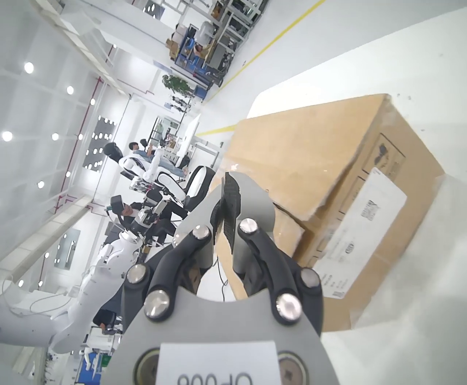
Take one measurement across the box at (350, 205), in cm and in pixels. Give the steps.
Actual size ~ 23.5 cm
Opposite edges: (283, 112), (393, 264)
Size in the image = sqrt((393 - 283)**2 + (264 - 112)**2) = 188 px
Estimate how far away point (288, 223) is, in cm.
15.6
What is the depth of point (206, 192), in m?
2.346
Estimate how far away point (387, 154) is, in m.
0.139
